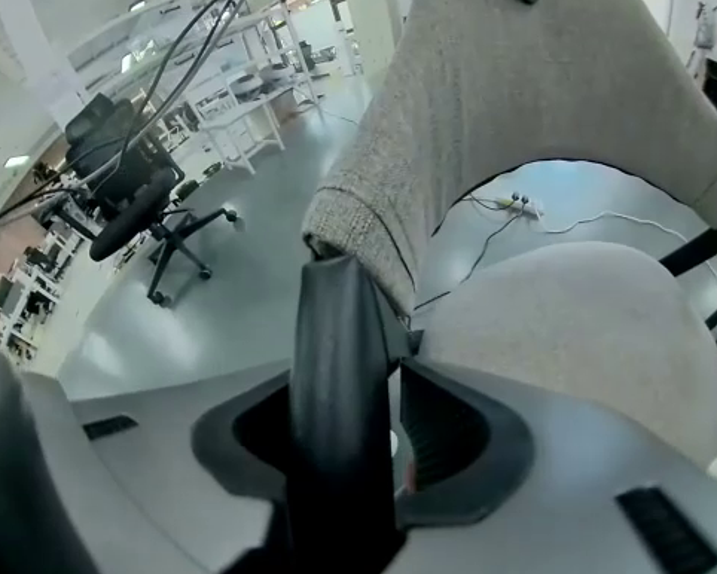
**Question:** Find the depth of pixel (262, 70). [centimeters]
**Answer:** 156.0 cm

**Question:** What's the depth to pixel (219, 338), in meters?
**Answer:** 0.845 m

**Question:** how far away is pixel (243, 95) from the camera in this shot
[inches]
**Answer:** 58.5 in

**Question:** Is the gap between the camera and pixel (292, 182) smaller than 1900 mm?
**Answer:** Yes

